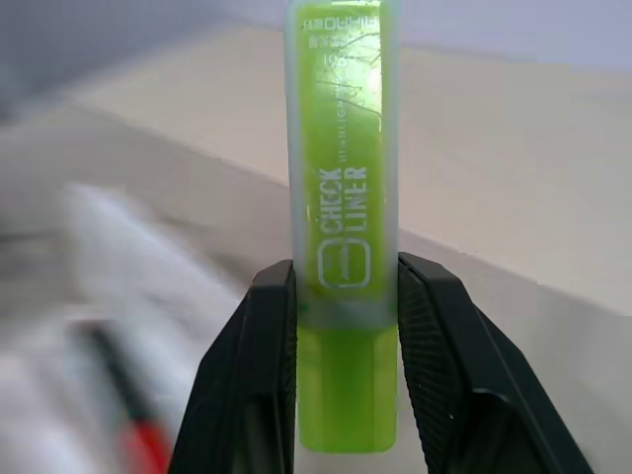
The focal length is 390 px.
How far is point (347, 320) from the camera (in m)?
0.087
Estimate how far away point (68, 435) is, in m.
0.194
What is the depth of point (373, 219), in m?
0.083
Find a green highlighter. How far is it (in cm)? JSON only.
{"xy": [341, 44], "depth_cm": 8.1}
